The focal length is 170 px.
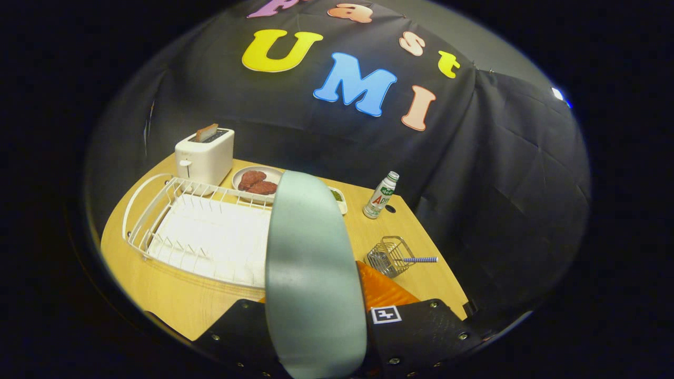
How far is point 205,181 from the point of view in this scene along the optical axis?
344 millimetres

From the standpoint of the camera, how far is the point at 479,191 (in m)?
0.74

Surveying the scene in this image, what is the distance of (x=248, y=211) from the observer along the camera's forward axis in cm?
40.0

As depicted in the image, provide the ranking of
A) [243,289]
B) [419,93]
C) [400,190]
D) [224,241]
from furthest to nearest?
[400,190] → [419,93] → [224,241] → [243,289]

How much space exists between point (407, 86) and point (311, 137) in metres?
0.60

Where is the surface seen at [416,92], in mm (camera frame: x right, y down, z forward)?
(406, -643, 707)

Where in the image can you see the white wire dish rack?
(205, 237)

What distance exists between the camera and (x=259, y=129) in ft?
2.11

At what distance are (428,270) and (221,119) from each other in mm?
1045

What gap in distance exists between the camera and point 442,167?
0.95m

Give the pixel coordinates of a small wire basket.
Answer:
(388,256)

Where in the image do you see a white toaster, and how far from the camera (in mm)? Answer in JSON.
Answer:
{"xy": [205, 155], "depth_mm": 312}

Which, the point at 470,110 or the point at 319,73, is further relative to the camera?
the point at 470,110

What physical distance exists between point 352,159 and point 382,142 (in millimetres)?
196

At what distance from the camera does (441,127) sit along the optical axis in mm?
854

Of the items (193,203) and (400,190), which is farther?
(400,190)

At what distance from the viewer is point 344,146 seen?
82.0 centimetres

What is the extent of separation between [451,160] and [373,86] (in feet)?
2.22

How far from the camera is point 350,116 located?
2.390 feet

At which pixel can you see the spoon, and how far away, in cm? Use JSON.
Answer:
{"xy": [418, 259], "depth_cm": 34.0}

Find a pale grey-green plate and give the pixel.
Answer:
(310, 253)

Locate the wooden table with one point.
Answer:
(173, 300)

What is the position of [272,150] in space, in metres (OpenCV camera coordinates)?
(-0.317, -0.241, 0.727)
